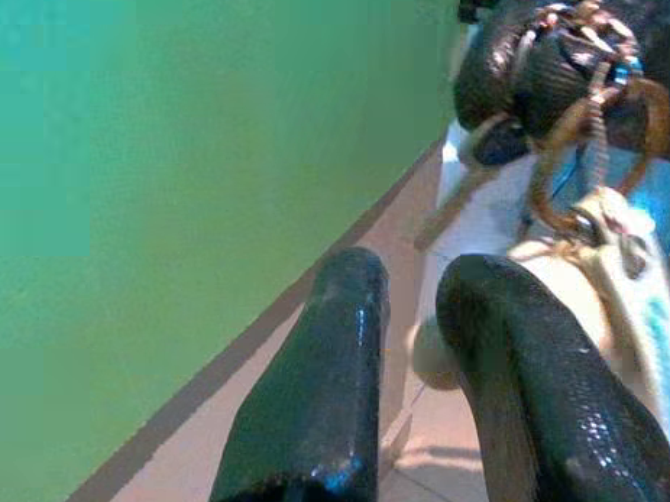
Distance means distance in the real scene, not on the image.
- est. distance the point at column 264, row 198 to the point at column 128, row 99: 0.128 meters
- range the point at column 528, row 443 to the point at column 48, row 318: 0.247 meters
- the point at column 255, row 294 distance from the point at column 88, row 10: 0.218 meters
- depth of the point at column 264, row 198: 0.373 meters
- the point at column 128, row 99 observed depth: 0.258 meters
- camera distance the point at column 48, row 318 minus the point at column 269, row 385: 0.194 meters
